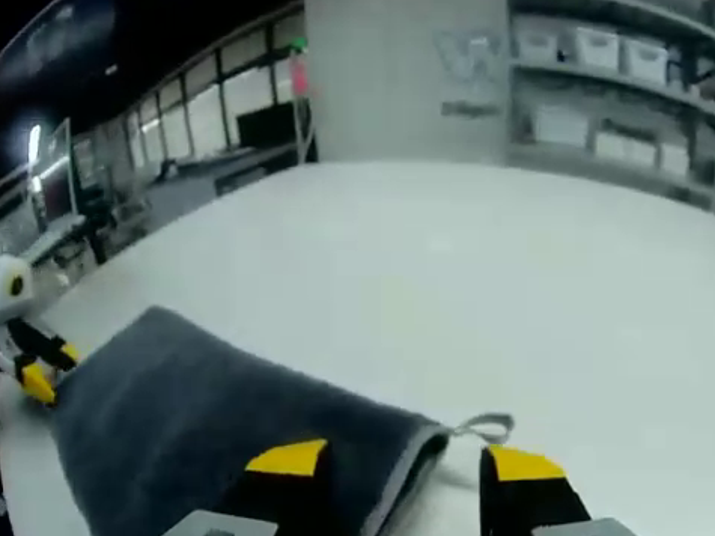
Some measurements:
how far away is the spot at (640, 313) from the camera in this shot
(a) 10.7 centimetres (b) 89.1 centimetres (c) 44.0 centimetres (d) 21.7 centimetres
(d)
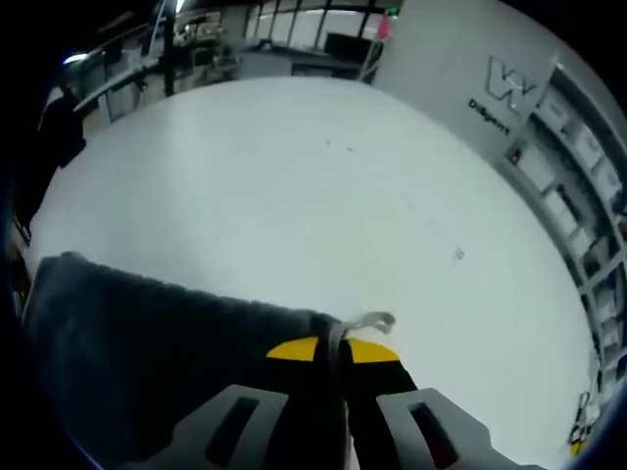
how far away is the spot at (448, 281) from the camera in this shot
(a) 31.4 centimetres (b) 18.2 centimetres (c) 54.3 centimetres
(b)
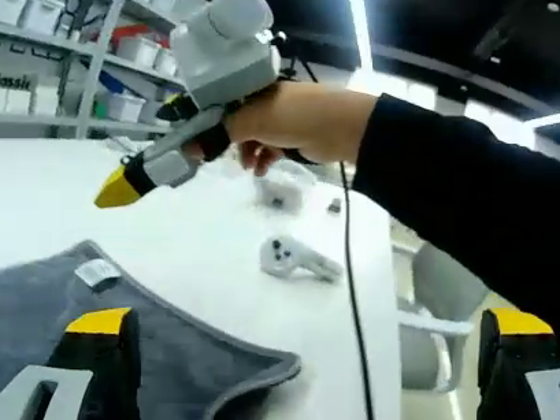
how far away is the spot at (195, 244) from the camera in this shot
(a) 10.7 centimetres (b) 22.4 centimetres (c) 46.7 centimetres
(c)
